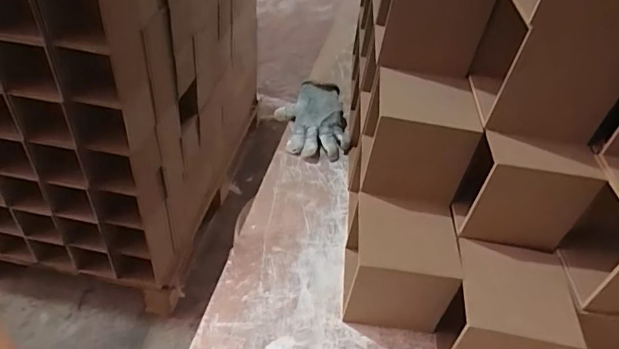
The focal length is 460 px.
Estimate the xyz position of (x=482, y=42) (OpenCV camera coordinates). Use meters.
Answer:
(0.196, -0.150, 0.517)

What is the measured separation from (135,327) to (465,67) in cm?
111.1

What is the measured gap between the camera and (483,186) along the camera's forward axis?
1.500 ft

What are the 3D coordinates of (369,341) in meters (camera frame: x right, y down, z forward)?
(0.068, 0.190, 0.521)

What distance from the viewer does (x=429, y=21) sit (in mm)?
516

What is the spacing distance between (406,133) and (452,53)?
5.21 inches

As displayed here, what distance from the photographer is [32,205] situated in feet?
3.499

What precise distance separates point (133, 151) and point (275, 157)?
1.138 feet

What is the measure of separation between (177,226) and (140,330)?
0.298m

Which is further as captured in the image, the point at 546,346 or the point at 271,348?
the point at 271,348

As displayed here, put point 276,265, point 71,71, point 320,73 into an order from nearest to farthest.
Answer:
point 276,265, point 71,71, point 320,73

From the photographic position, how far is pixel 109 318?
4.074 feet

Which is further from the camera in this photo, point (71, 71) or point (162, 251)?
point (162, 251)

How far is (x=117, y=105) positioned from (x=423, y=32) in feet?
1.927

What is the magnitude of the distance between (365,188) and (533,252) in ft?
0.639

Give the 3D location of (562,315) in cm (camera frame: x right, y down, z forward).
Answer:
(24.3, 13.5, 43.9)

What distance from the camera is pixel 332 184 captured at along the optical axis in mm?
712

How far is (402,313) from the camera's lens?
513 millimetres

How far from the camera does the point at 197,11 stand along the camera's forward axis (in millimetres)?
1025

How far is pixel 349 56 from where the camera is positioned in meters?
1.033

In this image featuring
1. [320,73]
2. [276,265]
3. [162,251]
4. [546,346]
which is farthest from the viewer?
[162,251]

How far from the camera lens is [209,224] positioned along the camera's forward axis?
1533 mm

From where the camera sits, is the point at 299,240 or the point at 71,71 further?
the point at 71,71
